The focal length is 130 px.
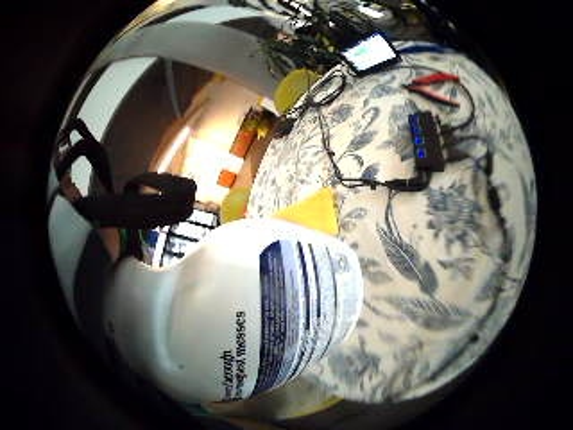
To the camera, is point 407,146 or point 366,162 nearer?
point 407,146

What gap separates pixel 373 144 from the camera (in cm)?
18.7

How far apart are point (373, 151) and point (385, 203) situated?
0.090 metres

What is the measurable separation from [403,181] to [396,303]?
0.147 metres

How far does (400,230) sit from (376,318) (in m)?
0.114

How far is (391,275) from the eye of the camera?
0.124 m

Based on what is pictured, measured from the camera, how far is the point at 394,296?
4.40 inches

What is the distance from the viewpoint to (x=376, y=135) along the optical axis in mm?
183

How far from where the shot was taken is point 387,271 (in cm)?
12.9

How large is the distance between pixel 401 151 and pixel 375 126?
0.254 ft

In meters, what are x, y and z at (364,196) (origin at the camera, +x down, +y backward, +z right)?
(-0.016, -0.182, 0.108)

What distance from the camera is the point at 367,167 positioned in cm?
19.0

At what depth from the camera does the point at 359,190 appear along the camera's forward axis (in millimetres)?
192

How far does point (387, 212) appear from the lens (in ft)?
0.489

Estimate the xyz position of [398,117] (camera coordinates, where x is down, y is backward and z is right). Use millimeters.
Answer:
(-142, -149, 170)

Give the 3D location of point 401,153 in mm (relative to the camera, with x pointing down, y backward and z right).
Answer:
(-74, -143, 153)

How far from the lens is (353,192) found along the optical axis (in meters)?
0.200

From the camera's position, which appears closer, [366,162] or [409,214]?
[409,214]

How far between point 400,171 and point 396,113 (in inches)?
4.19

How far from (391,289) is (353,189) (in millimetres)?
152
